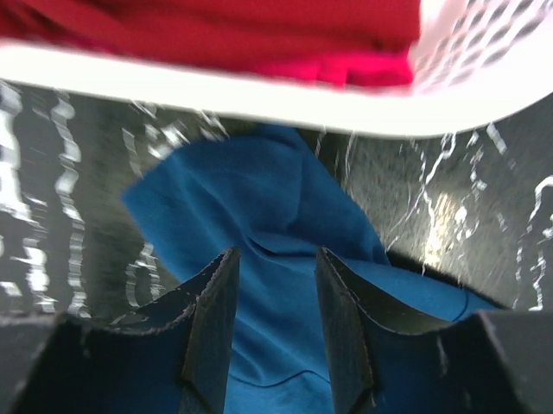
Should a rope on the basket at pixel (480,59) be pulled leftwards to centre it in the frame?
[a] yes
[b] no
[a]

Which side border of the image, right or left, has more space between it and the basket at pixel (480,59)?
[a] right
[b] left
[b]

